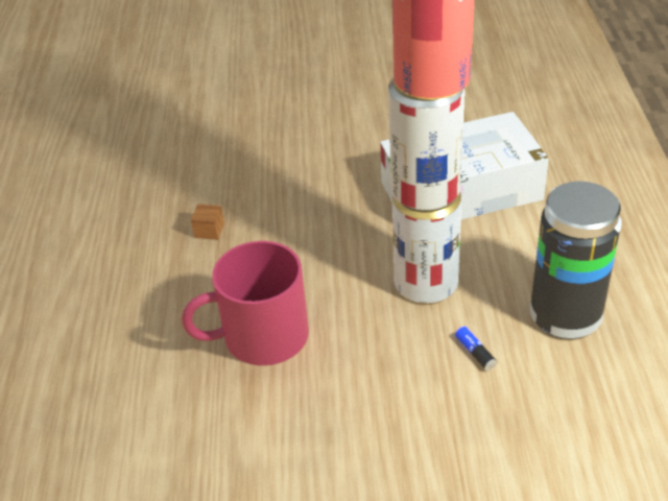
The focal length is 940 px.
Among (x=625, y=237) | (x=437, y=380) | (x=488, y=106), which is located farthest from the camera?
(x=488, y=106)

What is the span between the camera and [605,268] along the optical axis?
85.3 cm

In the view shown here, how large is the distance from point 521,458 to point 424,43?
1.195ft

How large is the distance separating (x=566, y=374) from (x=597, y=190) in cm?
17.5

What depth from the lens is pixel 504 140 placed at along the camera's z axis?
1051 millimetres

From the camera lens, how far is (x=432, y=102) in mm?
796

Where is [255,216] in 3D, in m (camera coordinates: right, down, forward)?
(-0.090, -0.039, 1.075)

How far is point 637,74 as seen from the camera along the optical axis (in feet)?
9.20

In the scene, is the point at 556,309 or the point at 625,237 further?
the point at 625,237

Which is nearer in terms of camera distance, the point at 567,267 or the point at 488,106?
the point at 567,267

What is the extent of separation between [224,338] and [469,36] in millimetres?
377

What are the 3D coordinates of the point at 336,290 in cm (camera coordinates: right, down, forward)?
(0.3, 4.2, 98.1)

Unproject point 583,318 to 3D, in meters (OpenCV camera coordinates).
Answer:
(0.236, 0.065, 0.889)

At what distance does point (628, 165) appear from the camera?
110.1 cm

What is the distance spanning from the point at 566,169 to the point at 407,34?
1.353 feet

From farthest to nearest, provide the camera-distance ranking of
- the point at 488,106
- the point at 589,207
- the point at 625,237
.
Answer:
the point at 488,106, the point at 625,237, the point at 589,207

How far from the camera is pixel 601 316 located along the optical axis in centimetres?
90.8

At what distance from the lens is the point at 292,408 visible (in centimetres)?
87.3

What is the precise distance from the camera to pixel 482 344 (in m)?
0.90

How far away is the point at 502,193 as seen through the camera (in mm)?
1040

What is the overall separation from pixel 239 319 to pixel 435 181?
221 mm

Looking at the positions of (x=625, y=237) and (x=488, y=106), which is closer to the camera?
(x=625, y=237)

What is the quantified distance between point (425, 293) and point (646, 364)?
8.67 inches
